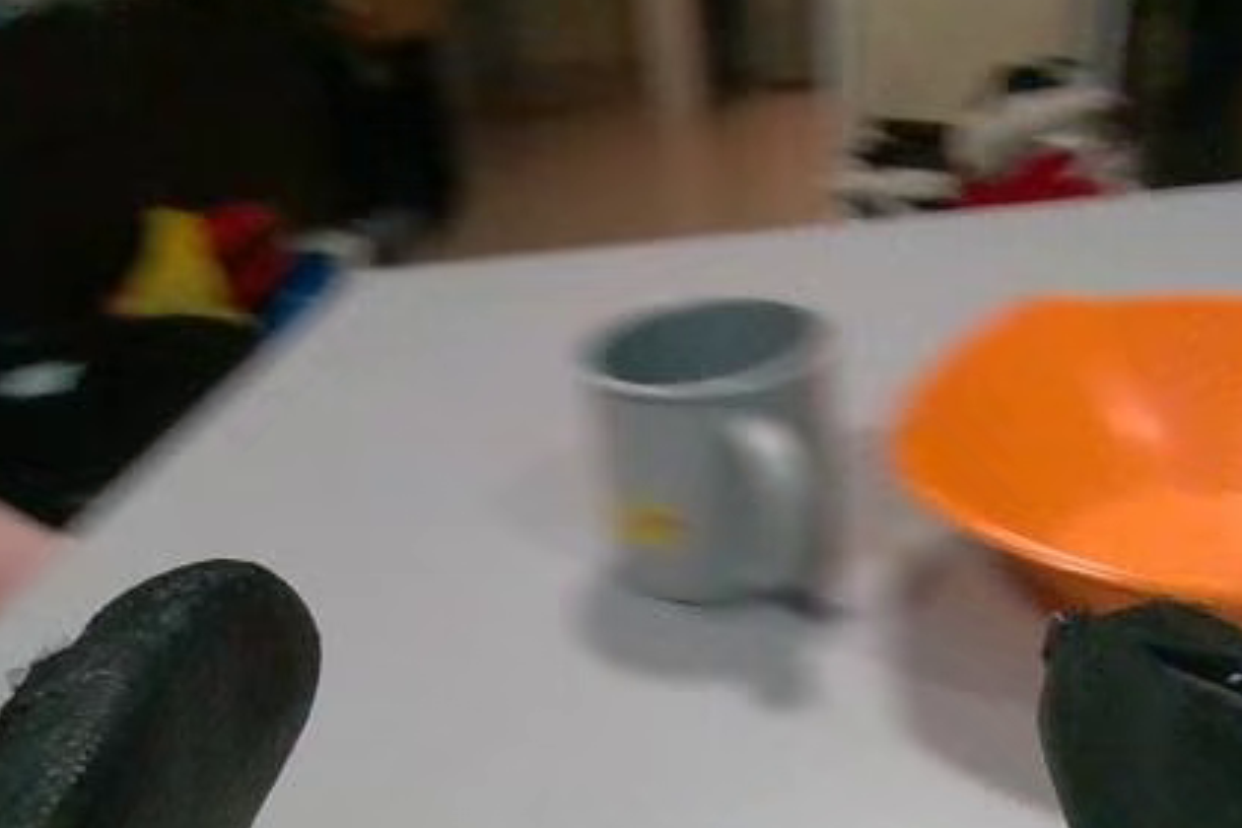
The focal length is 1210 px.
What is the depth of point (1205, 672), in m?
0.078
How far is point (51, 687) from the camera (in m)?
0.073
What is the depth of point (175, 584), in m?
0.085
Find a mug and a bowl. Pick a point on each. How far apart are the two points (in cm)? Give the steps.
Mug: pixel (714, 450), depth: about 36.0 cm
Bowl: pixel (1228, 450), depth: about 39.4 cm
Gap in the image plane: about 17.3 cm
Depth gap = 39.4 - 36.0 = 3.4 cm
Distance = sqrt(gap in the image plane^2 + depth gap^2) = sqrt(17.3^2 + 3.4^2) = 17.6 cm
